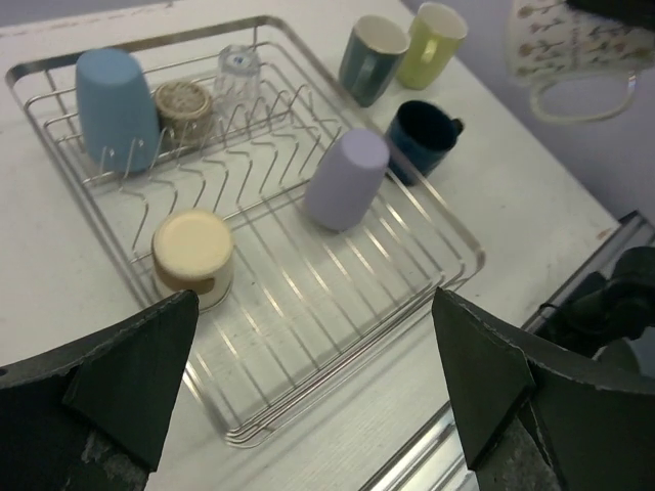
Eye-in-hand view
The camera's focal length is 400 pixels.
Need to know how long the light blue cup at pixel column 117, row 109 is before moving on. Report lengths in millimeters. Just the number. 118
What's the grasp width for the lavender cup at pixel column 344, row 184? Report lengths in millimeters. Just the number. 65
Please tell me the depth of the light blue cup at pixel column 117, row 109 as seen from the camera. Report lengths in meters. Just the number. 0.370
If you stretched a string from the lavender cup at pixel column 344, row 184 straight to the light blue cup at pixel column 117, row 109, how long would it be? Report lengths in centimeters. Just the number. 22.7
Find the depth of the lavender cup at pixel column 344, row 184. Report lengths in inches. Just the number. 16.3
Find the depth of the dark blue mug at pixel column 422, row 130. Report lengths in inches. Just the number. 22.6
